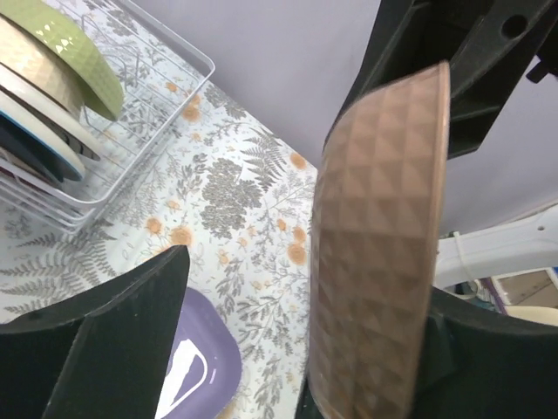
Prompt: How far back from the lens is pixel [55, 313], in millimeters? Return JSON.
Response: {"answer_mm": 74}

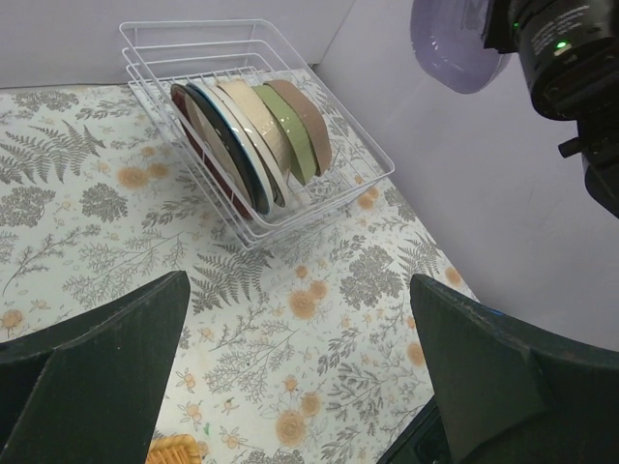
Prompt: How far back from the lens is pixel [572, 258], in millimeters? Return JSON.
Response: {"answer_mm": 662}

